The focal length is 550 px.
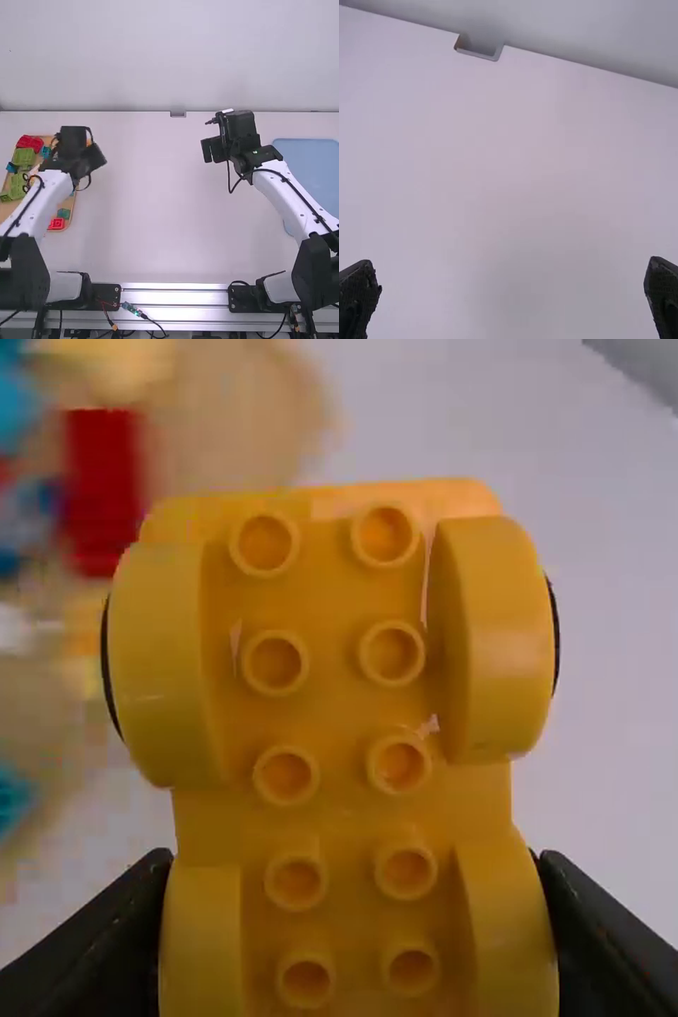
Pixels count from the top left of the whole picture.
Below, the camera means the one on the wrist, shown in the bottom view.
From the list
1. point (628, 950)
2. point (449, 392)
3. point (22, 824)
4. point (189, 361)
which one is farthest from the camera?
point (449, 392)

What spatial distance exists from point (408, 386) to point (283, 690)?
10.43 inches

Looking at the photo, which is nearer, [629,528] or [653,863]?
[653,863]

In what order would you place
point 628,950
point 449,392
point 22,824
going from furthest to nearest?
point 449,392, point 22,824, point 628,950

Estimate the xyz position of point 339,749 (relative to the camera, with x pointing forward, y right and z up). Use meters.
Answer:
(0.079, 0.000, -0.010)

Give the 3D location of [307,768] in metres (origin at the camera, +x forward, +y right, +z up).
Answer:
(0.077, -0.004, -0.013)

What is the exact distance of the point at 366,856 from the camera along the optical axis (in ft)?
0.27

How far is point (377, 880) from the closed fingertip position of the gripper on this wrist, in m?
0.02

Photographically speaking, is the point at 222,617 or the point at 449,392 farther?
the point at 449,392

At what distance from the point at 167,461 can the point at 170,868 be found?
0.704 feet

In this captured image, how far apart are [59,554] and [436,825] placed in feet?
0.71

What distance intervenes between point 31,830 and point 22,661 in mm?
67

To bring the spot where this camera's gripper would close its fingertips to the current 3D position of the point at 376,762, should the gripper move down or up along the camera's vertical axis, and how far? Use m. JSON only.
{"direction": "up", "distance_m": 0.024}

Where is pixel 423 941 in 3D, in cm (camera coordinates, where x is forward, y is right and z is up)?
(8.0, 1.2, -3.9)

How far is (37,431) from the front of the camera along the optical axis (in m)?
0.24

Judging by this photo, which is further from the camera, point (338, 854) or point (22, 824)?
point (22, 824)

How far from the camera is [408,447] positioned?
0.28 meters

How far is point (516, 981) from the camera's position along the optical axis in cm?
7.5

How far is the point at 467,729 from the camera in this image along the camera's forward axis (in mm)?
73

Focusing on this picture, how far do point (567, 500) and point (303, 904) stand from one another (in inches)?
11.19

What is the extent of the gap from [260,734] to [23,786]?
16.7 centimetres

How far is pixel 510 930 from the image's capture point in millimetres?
75

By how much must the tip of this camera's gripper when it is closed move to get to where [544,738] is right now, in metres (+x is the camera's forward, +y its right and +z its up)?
(0.177, 0.100, 0.006)

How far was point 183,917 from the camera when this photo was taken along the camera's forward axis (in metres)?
0.07

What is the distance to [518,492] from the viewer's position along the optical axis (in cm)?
29.0

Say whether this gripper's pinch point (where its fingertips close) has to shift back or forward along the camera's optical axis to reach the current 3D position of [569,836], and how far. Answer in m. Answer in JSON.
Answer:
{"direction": "forward", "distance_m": 0.172}

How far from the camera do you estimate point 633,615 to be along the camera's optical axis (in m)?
0.29
